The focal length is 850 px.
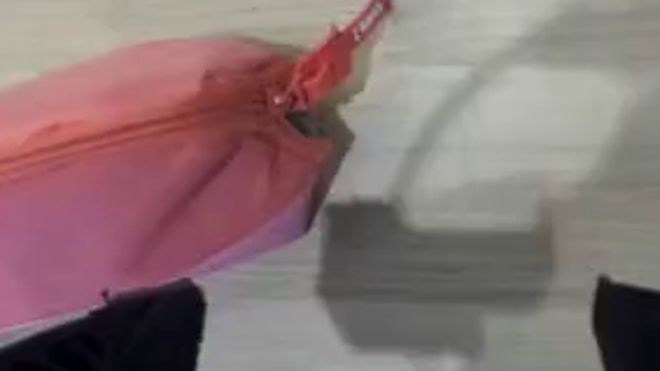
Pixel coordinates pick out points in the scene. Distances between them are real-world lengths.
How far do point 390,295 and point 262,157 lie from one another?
0.080 metres

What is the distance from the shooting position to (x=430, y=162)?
0.326 m

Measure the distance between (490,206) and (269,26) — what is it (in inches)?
4.35

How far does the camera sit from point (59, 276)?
30.4 cm

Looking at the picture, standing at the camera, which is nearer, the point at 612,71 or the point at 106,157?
the point at 106,157

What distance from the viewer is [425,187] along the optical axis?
0.327m

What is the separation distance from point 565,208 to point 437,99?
0.064 m

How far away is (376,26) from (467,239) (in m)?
0.088

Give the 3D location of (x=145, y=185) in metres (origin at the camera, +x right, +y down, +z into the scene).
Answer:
(-0.059, 0.000, 0.282)

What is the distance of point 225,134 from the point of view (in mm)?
283

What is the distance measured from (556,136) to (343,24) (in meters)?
0.091

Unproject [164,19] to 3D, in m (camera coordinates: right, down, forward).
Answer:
(-0.065, -0.065, 0.350)

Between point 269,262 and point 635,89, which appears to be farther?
point 269,262

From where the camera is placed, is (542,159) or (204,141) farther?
(542,159)

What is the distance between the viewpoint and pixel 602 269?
312 millimetres

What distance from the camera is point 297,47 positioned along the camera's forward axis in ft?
1.104

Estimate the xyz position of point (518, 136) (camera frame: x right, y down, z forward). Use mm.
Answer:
(71, -18, 317)

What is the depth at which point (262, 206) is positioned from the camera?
0.999ft

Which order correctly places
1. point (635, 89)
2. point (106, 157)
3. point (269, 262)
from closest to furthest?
point (106, 157) → point (635, 89) → point (269, 262)

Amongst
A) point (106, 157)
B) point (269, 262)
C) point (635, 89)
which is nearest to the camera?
point (106, 157)

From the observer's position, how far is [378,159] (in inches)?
13.04

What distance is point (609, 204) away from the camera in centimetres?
31.0

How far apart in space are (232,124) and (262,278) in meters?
0.085
